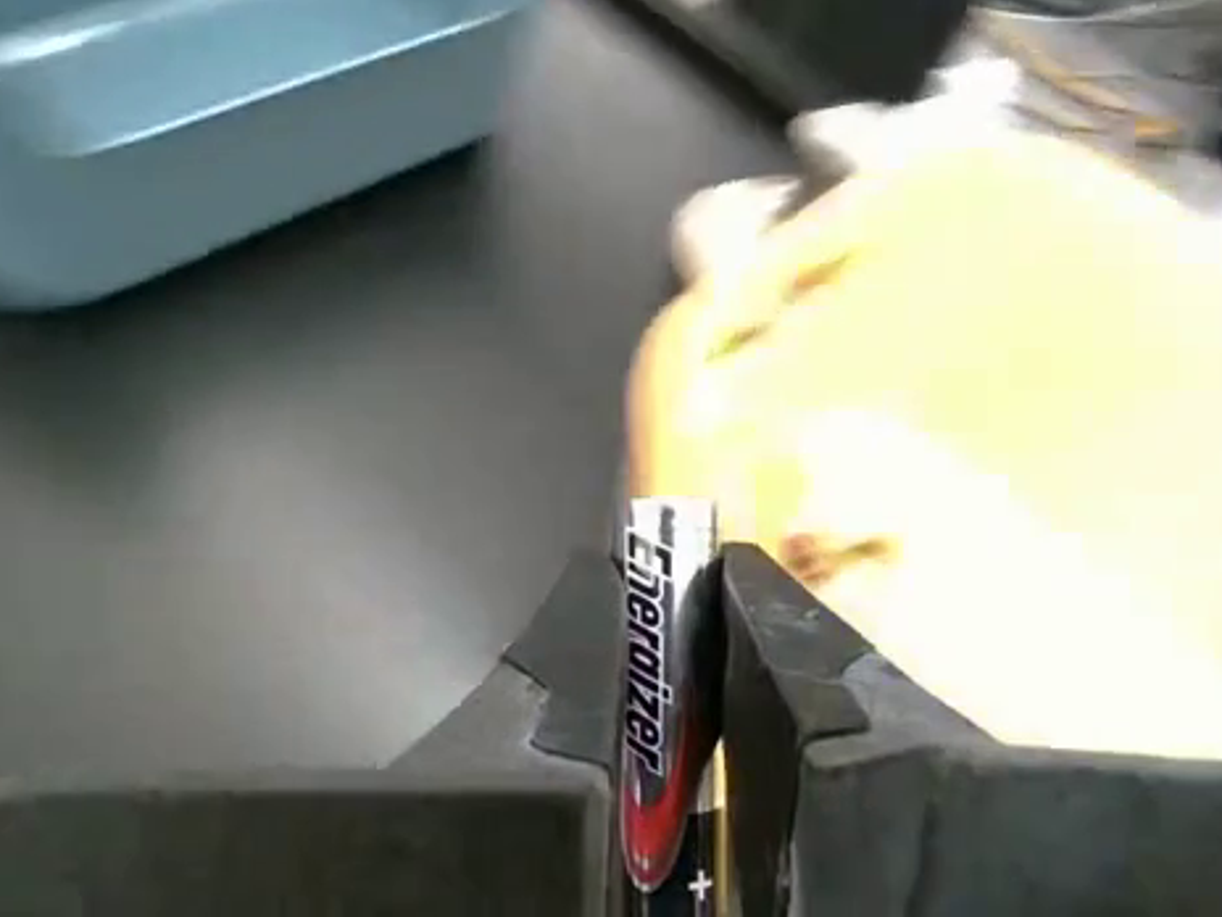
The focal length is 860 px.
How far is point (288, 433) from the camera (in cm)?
30.3
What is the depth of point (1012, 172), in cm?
25.6
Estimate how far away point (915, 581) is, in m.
0.26
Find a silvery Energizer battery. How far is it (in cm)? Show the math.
Location: (678, 649)
Edges: (672, 499), (672, 865)
Span in pixels = 865 − 499 = 366 px
Physical span ≈ 4.2 cm
Distance from the camera = focal length × physical span ÷ span in pixels = 860 × 4.2 ÷ 366 = 9.9 cm
